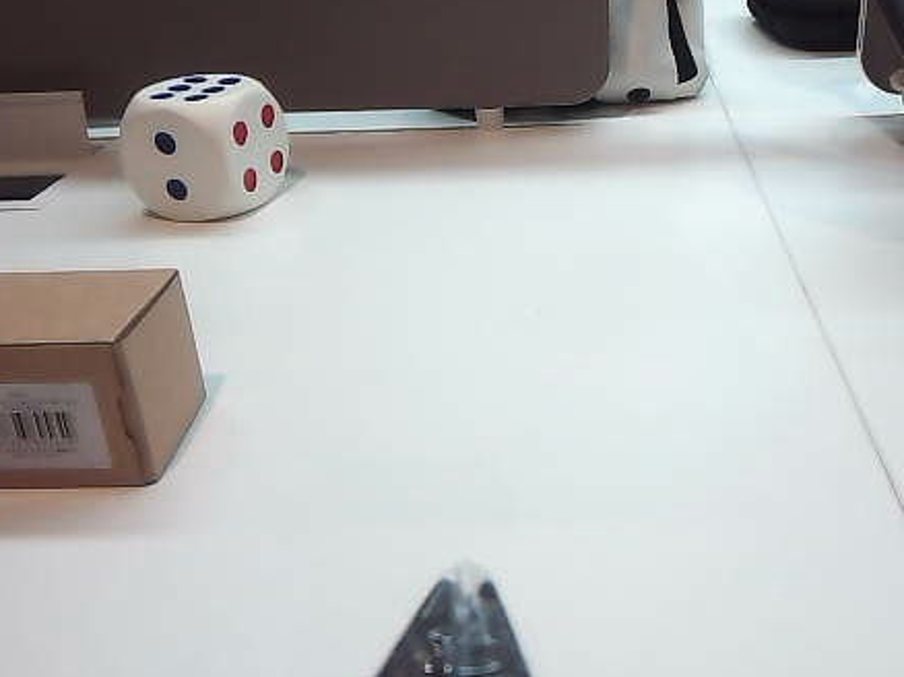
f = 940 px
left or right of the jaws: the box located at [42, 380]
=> left
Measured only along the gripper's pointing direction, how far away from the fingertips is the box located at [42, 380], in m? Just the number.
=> 0.21
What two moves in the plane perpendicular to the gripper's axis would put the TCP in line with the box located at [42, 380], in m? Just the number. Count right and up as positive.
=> -0.19, -0.16
